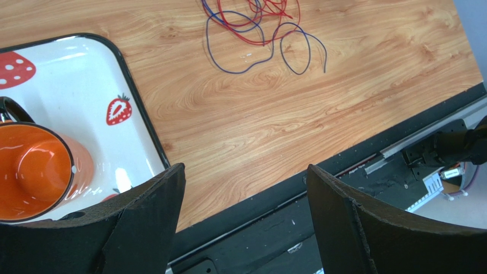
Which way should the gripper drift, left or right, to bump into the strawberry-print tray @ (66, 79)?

left

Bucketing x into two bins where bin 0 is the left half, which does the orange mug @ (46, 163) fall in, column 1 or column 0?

column 0

